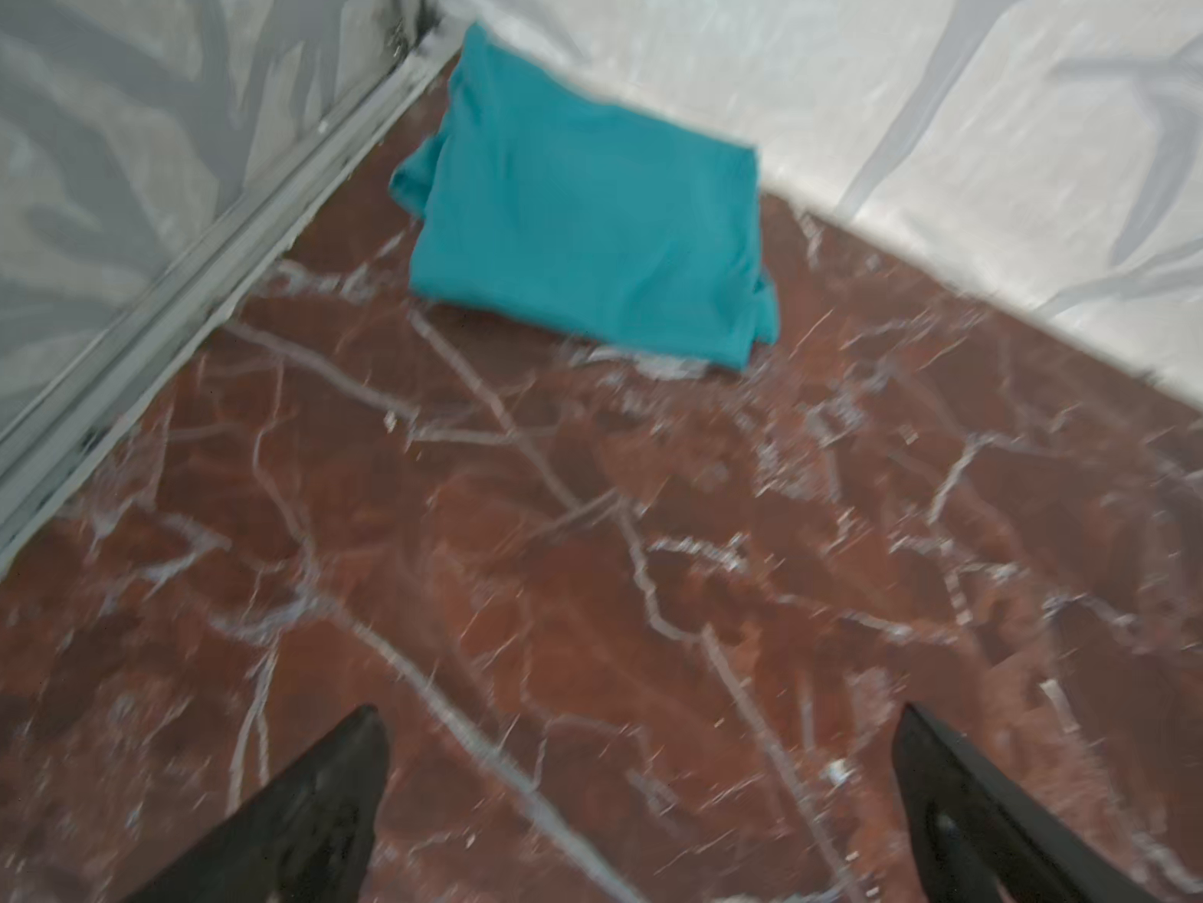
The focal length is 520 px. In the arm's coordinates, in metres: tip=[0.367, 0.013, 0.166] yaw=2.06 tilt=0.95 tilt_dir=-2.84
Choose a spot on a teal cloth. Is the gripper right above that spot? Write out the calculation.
Teal cloth: pixel (588, 211)
Where the gripper would land: (548, 725)
Offset right in the picture ≈ 0.005 m
Offset up in the picture ≈ 0.266 m
Picture right, in the arm's axes = (cos(yaw), sin(yaw)) = (cos(2.06), sin(2.06)) = (-0.470, 0.883)
Picture up, in the arm's axes = (-sin(yaw), cos(yaw)) = (-0.883, -0.470)
Move = offset right × picture right + offset up × picture up = 0.005 × (-0.470, 0.883) + 0.266 × (-0.883, -0.470) = (-0.237, -0.121) m
New position = tip + move = (0.367, 0.013) + (-0.237, -0.121) = (0.130, -0.108) m
Length of the move = √((-0.237)² + (-0.121)²) = 0.266 m
Lined up (within 0.02 m)? 0.266 ≥ 0.02, so no
